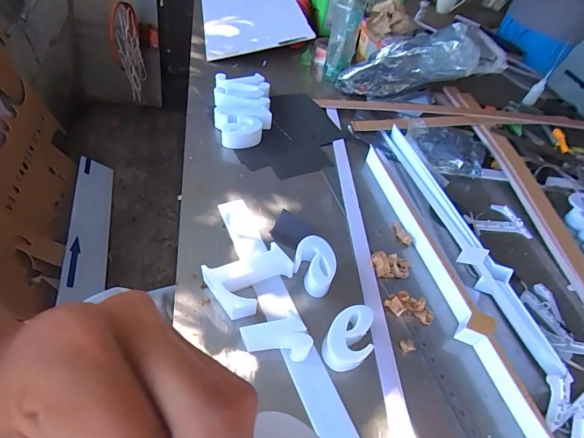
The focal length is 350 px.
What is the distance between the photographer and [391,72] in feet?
3.084

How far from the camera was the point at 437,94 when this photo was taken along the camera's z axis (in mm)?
1060

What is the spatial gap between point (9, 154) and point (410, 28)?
56.71 inches

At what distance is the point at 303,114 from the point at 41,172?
1.185m

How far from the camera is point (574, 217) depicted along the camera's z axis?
2.490 feet

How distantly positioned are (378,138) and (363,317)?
509mm

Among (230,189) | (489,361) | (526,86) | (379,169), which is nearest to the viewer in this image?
(489,361)

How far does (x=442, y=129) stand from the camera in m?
0.897

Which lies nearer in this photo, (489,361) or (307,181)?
(489,361)

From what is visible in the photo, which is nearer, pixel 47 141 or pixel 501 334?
pixel 501 334

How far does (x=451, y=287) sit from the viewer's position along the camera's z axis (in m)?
0.667

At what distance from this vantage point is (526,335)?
55.7 centimetres

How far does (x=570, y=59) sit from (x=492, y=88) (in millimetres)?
1023

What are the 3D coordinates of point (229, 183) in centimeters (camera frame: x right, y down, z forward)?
(-13.0, -7.3, 73.4)

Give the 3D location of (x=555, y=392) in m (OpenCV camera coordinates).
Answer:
(0.366, 0.240, 0.491)

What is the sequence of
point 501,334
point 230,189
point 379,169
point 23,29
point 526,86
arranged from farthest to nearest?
point 23,29 → point 526,86 → point 379,169 → point 230,189 → point 501,334

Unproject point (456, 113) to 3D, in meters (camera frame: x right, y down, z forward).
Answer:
(0.439, -0.282, 0.943)

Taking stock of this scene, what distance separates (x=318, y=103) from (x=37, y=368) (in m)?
0.956

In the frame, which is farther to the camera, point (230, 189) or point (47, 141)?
point (47, 141)

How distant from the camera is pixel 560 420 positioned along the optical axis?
48.5 cm

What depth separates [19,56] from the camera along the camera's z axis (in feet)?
4.975

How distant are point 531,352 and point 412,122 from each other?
572 mm

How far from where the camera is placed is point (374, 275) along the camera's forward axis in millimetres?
615
